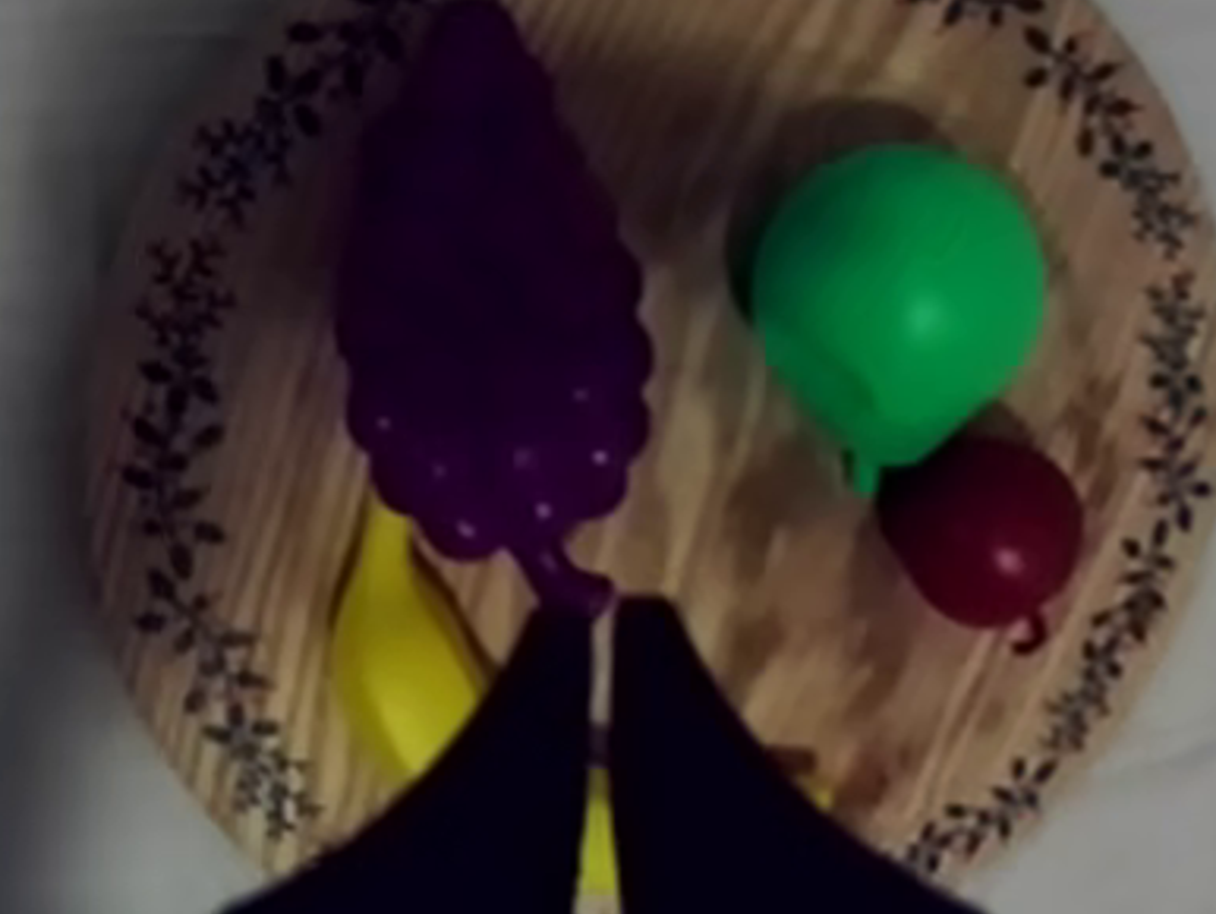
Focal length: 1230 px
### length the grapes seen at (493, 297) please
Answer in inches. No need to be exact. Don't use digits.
Four inches

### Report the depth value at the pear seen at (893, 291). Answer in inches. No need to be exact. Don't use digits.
Ten inches

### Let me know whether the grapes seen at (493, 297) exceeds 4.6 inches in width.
No

